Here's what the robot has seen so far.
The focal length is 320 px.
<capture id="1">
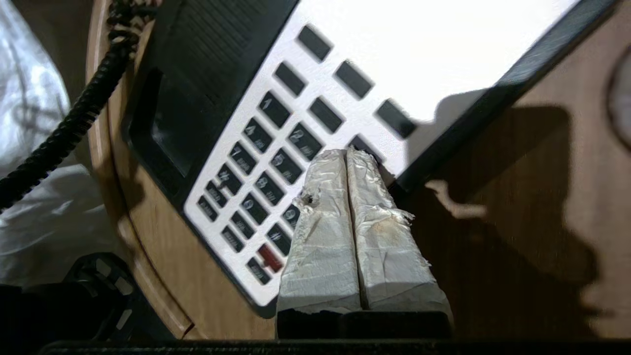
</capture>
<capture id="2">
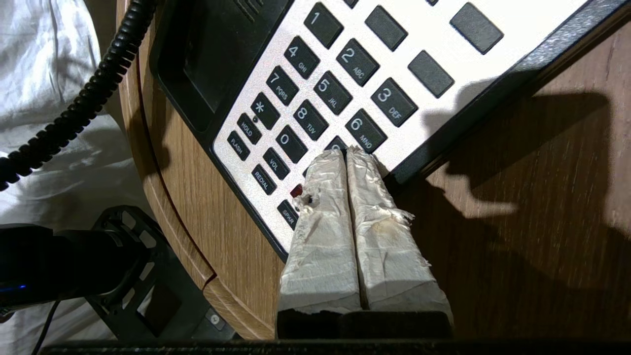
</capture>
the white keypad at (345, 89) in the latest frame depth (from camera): 13 cm
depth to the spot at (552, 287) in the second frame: 14 cm
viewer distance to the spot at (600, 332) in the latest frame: 13 cm
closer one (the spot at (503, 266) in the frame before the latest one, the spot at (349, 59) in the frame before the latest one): the spot at (349, 59) in the frame before the latest one
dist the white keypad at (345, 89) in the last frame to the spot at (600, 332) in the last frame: 14 cm
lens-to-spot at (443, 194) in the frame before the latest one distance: 16 cm
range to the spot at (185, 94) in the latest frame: 20 cm
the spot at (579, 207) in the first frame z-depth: 14 cm
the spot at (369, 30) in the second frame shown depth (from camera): 12 cm
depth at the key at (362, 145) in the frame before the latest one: 13 cm
